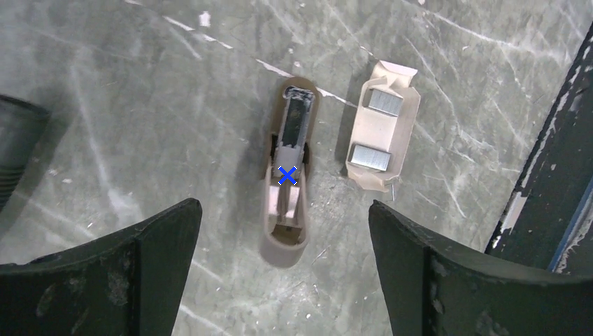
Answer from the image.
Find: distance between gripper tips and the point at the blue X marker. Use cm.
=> 3.3 centimetres
